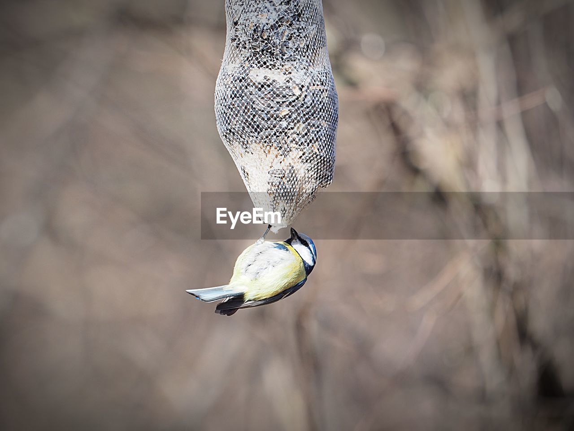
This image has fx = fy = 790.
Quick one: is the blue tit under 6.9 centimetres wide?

Yes

